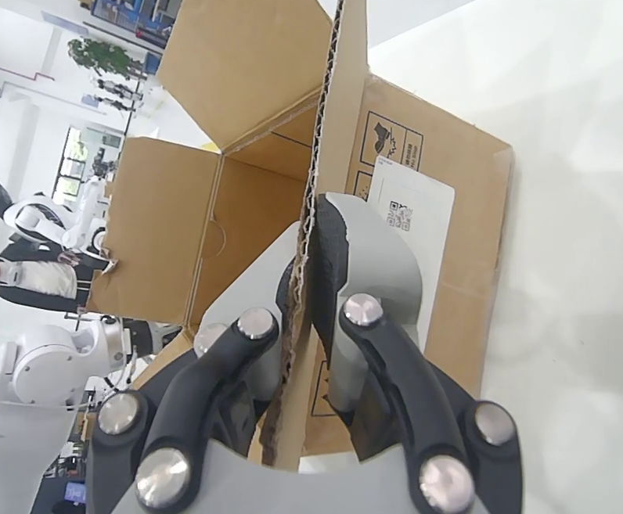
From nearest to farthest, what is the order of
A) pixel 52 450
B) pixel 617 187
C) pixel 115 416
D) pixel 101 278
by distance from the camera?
pixel 115 416 < pixel 617 187 < pixel 101 278 < pixel 52 450

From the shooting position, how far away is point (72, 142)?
611.9 cm

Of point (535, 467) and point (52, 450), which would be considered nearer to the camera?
point (535, 467)

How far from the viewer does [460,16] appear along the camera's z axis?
0.374 metres

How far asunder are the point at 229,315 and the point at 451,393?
0.052 meters

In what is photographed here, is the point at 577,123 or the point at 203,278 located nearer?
the point at 577,123

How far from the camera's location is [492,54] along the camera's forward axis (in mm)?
333

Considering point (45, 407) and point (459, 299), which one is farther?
point (45, 407)

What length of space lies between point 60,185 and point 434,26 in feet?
23.553

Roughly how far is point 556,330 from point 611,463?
83 mm

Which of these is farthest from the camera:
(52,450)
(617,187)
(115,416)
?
(52,450)

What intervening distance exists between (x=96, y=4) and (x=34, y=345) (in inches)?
228.05

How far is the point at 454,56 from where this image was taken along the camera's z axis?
0.375 m

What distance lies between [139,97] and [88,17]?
4.266ft

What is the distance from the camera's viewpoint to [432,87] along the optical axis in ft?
1.299

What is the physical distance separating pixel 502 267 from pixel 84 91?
24.186 ft

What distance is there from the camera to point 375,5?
158.9 cm

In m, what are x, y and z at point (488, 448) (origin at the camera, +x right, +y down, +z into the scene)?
(0.031, 0.034, 0.068)

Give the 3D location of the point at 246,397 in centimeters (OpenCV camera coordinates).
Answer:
(-1.5, 3.1, 8.6)

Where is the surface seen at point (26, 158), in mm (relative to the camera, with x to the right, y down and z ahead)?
(-4790, -1621, 5980)

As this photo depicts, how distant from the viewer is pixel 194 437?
0.066 metres

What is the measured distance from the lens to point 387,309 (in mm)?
92

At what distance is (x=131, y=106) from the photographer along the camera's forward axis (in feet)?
19.389
